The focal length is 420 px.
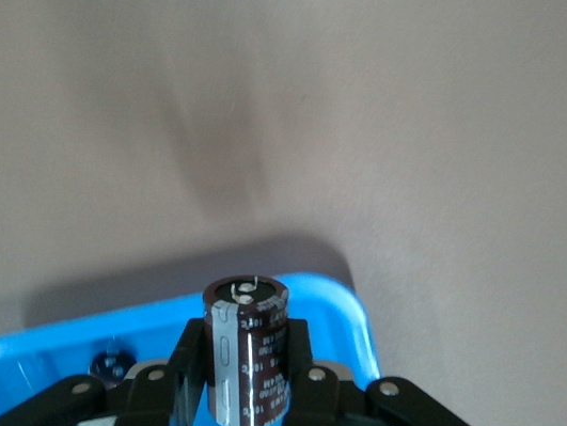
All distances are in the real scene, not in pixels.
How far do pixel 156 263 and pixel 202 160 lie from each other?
0.239ft

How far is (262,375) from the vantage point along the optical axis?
13.6cm

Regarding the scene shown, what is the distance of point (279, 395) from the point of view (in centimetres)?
14.2

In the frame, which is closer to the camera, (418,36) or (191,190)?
(418,36)

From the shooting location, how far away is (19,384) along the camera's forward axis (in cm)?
28.1

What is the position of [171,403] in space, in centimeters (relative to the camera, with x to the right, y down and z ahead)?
(-2.8, 4.7, 10.2)

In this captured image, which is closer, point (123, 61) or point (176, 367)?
point (176, 367)

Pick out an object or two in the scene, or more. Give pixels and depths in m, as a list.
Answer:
- dark brown electrolytic capacitor (248, 351): 0.133 m

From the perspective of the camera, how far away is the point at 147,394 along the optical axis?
107mm

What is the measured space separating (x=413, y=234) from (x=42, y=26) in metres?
0.237

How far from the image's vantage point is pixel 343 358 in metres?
0.264

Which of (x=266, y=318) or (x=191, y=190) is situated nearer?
(x=266, y=318)

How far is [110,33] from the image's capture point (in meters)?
0.216

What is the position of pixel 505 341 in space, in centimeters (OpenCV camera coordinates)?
(13.9, 8.0, 26.4)

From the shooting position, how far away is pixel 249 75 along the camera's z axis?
220 millimetres

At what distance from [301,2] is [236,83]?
53 mm

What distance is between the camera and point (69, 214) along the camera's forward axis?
0.817 ft

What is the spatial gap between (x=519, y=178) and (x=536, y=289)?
0.234 feet
